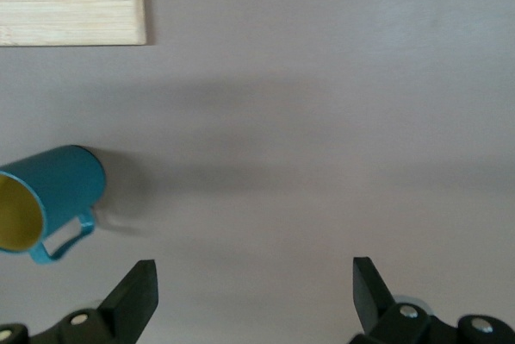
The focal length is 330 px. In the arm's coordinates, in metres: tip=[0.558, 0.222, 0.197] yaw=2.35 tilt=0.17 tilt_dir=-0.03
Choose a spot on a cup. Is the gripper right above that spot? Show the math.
Cup: pixel (50, 188)
Where the gripper would land: (288, 158)
Error right in the image: about -0.207 m
Error up in the image: about -0.010 m
Image right, in the arm's axes = (cos(yaw), sin(yaw)) = (cos(2.35), sin(2.35)) = (-0.703, 0.711)
Image up, in the arm's axes = (-sin(yaw), cos(yaw)) = (-0.711, -0.703)
Move = error right * image right + error up * image up = -0.207 * (-0.703, 0.711) + (-0.010) * (-0.711, -0.703) = (0.153, -0.140) m
Goal = tip + move = (0.558, 0.222) + (0.153, -0.140) = (0.711, 0.082) m
Length of the move = sqrt(0.153^2 + (-0.140)^2) = 0.207 m
Lined up (within 0.02 m)? 0.207 >= 0.02, so no
